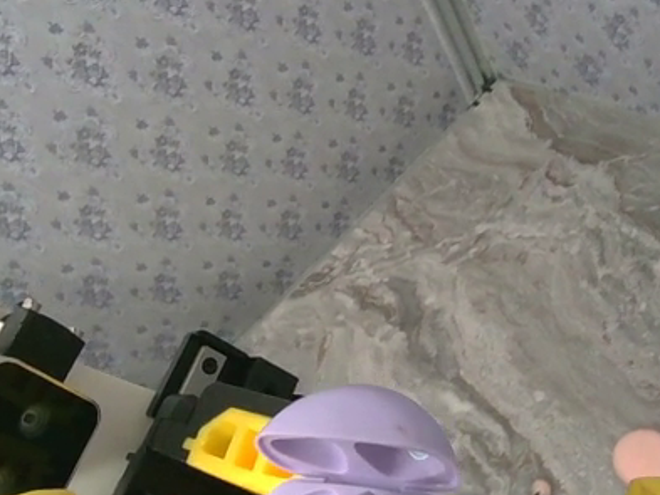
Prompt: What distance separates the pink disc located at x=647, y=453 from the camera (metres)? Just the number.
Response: 0.498

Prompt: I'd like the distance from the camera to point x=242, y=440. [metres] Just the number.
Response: 0.182

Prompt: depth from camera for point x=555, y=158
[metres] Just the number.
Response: 0.776

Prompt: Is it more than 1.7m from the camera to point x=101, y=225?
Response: no

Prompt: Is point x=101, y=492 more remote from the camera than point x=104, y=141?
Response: no

